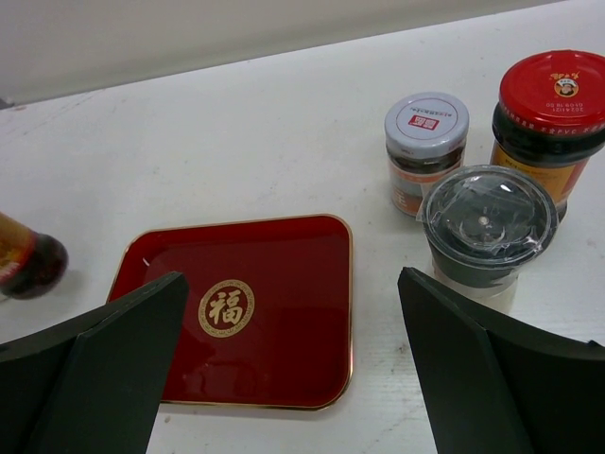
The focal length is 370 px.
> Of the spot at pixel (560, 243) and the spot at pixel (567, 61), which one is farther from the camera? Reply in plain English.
The spot at pixel (560, 243).
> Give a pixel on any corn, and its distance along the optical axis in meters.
I don't see the corn anywhere in the frame.
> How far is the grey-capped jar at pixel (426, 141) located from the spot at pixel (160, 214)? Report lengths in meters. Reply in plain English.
My estimate is 0.308 m.
